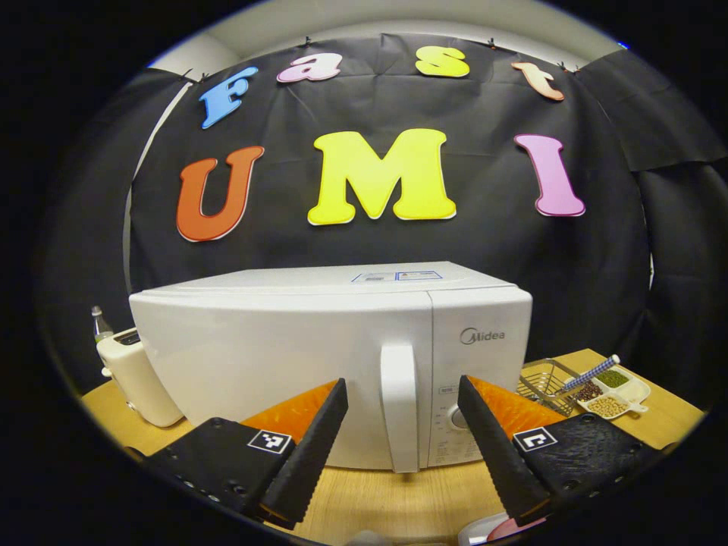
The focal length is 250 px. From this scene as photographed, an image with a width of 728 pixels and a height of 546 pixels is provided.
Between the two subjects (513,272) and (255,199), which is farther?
(255,199)

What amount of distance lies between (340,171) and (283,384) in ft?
1.74

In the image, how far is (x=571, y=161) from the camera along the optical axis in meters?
0.42

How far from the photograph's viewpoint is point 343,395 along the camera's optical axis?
138 mm

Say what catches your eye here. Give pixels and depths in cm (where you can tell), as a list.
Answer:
- wire basket (544,379)
- white microwave (280,356): 16.0 cm
- cream toaster (136,375)
- small bottle (99,322)

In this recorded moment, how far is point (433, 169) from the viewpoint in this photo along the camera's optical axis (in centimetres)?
51.7

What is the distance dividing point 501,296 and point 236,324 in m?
0.19

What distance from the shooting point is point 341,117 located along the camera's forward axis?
1.727 ft

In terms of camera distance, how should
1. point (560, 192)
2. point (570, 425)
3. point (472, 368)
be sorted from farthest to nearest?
1. point (560, 192)
2. point (472, 368)
3. point (570, 425)

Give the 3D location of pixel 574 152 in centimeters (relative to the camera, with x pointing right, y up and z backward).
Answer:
(57.8, 41.3, -41.1)

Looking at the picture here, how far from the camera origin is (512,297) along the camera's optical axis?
134 mm

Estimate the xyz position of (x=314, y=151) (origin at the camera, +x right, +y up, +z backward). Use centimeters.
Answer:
(-14.0, 34.8, -54.0)

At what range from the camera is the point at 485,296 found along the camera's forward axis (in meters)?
0.14

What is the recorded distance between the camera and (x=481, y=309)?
137 mm

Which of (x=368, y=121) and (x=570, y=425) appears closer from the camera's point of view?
(x=570, y=425)

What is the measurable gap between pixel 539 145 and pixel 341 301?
0.69 m

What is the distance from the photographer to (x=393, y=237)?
1.761 ft

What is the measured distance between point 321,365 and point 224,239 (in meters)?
0.54
